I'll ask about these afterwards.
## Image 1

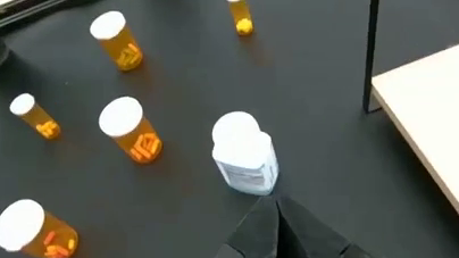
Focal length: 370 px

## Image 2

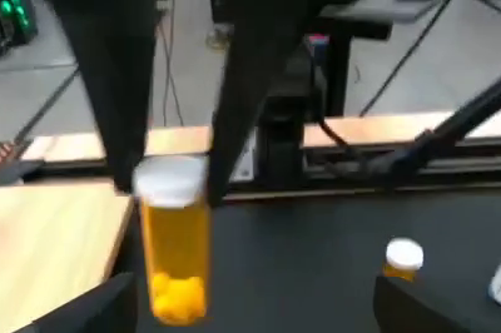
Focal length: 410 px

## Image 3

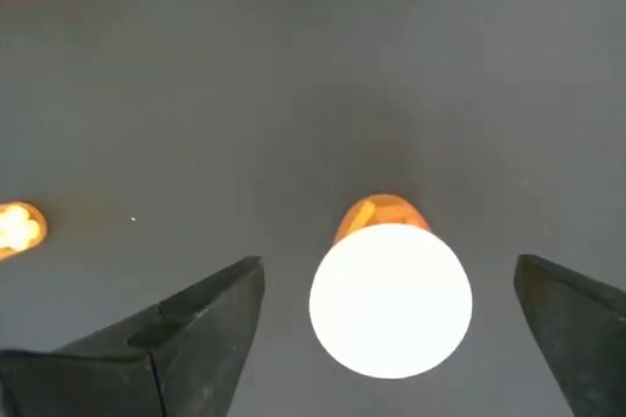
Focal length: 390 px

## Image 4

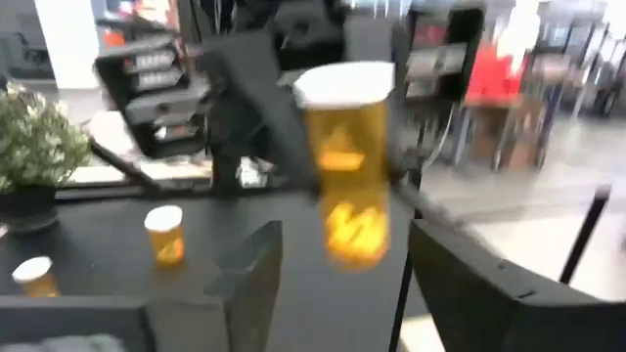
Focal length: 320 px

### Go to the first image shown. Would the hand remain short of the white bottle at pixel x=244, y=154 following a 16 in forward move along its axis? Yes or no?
no

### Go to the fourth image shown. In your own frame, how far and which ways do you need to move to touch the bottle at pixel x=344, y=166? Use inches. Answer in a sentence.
Measured from the fingertips in the gripper frame, the bottle at pixel x=344, y=166 lies 0.1 in to the left, 1.1 in up and 0.4 in back.

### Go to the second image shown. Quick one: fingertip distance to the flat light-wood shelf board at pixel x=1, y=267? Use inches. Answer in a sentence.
The flat light-wood shelf board at pixel x=1, y=267 sits 12.9 in from the gripper's fingertips.

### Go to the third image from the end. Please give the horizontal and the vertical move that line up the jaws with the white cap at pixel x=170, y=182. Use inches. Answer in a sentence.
The lateral and vertical move bringing the gripper in line with the white cap at pixel x=170, y=182 is 1.0 in to the left and 1.0 in up.

